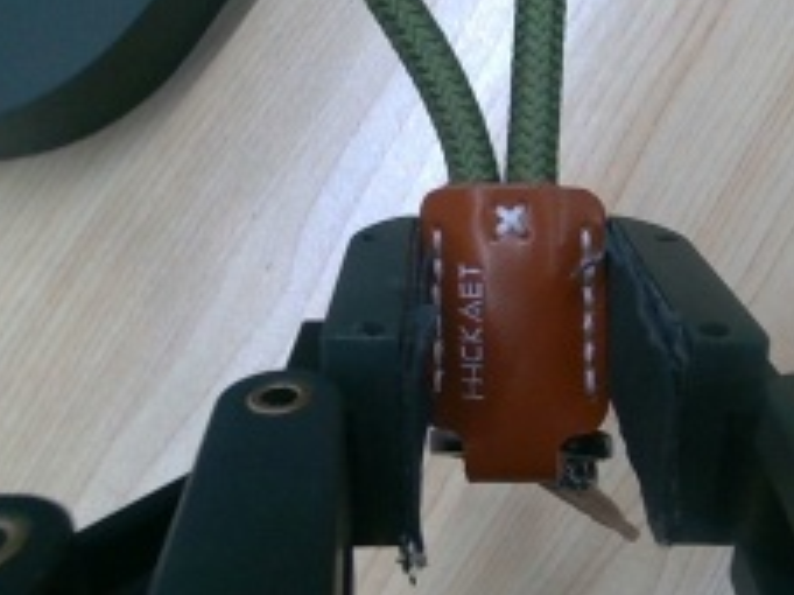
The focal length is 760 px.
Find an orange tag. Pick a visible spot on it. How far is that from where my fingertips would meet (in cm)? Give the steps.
Where the fingertips would meet: pixel (499, 261), depth: about 10.8 cm
Orange tag: pixel (512, 232), depth: about 9.8 cm
Forward = object depth - fingertip depth = 9.8 - 10.8 = -1.0 cm
Right of the fingertips: about 0.1 cm
Down from the fingertips: about -0.3 cm
Total distance = sqrt(forward^2 + right^2 + down^2) = sqrt((-1.0)^2 + 0.1^2 + (-0.3)^2) = 1.0 cm
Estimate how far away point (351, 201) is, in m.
0.220
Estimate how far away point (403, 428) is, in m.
0.082
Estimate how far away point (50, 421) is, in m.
0.218
